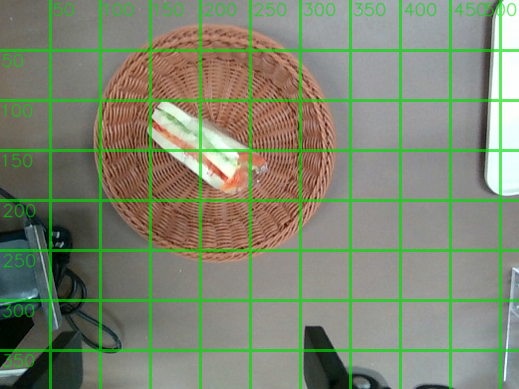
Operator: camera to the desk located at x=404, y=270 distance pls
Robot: 59.6 cm
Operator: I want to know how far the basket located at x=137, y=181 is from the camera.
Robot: 51.1 cm
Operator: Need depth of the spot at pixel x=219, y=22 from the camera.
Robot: 47.0 cm
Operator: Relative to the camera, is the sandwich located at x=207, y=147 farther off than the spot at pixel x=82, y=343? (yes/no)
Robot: no
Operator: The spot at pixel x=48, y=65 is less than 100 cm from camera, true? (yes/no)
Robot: yes
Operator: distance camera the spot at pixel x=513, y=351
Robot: 65.2 cm
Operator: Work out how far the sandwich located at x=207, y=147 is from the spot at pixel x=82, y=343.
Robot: 42.3 cm
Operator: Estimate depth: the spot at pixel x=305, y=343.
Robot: 14.4 cm
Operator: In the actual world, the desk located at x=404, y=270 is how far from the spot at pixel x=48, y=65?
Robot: 57.8 cm
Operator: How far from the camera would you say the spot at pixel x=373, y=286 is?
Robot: 60.3 cm
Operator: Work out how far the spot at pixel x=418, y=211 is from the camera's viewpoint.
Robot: 56.4 cm
